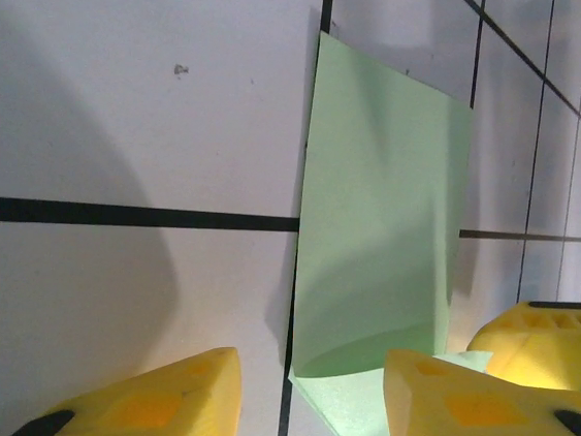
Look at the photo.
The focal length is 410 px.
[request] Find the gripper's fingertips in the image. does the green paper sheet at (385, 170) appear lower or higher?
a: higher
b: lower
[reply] a: higher
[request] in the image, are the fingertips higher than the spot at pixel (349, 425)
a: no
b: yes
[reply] b: yes
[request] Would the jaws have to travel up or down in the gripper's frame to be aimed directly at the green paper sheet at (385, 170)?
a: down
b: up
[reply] b: up
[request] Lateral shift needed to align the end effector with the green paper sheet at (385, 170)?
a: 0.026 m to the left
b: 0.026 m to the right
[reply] b: 0.026 m to the right
